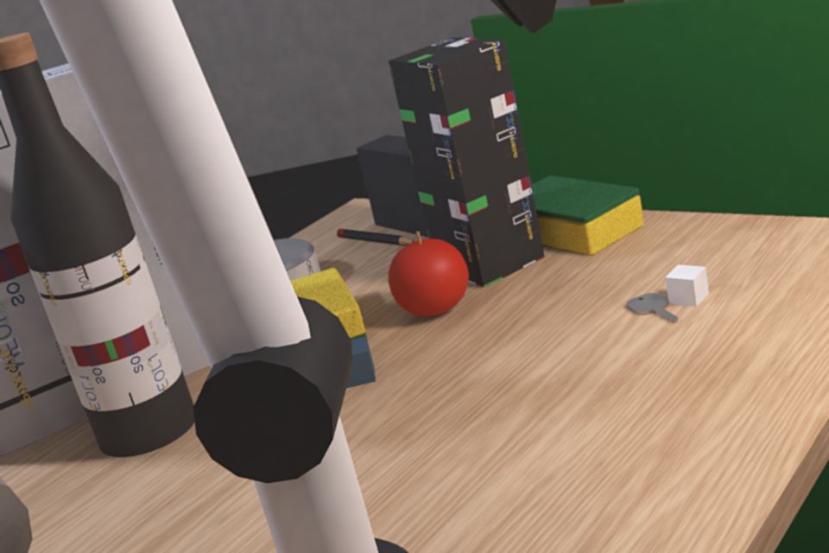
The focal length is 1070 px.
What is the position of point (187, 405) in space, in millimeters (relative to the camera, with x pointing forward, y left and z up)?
(800, 169, -96)

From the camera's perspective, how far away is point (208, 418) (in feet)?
1.525

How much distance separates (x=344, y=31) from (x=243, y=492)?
336.0 cm

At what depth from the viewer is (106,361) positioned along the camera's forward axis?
2.458 ft

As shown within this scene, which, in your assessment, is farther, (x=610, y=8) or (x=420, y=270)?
(x=610, y=8)

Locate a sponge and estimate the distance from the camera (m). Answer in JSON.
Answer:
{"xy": [585, 213], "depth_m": 0.923}

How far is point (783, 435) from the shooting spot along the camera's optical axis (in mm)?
629

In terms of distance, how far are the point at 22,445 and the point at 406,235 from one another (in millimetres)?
423

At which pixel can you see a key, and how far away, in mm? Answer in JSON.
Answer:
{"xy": [650, 306], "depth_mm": 811}

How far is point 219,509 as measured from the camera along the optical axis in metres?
0.689

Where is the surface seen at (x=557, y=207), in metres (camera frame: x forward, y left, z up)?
(0.951, -0.127, 0.061)

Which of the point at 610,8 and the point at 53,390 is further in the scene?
the point at 610,8

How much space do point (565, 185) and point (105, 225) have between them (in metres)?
0.448

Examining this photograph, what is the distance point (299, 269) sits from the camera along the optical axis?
3.217 feet

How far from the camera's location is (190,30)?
3.909 metres

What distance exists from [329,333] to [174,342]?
0.407 metres

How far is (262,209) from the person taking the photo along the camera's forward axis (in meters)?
3.695

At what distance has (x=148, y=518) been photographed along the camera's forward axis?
2.292 feet

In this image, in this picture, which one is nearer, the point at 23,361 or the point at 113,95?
the point at 113,95
